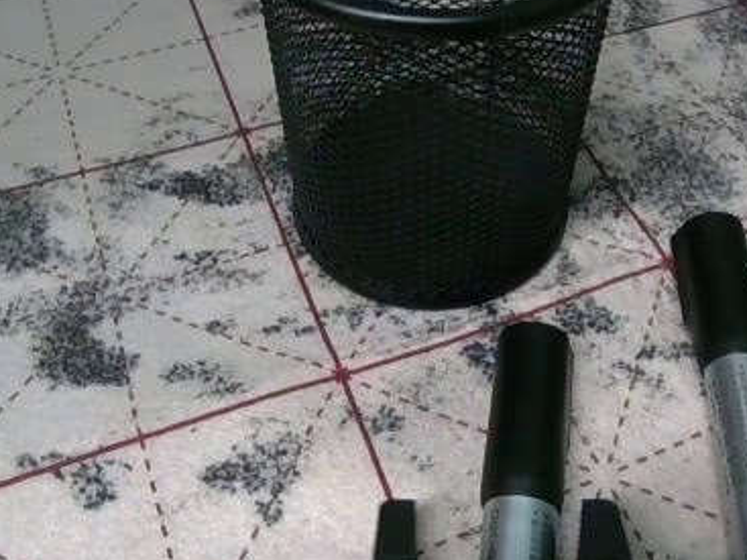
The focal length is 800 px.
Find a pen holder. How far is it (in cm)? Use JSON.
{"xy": [434, 94], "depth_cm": 16.2}
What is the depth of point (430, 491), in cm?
19.0
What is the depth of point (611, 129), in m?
0.264
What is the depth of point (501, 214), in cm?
19.9
